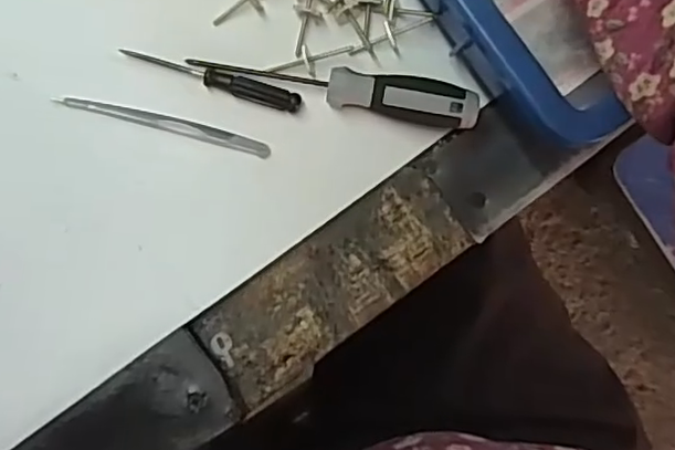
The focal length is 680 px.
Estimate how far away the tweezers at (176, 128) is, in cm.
34.1
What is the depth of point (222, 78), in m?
0.343
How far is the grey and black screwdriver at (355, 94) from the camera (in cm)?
34.6
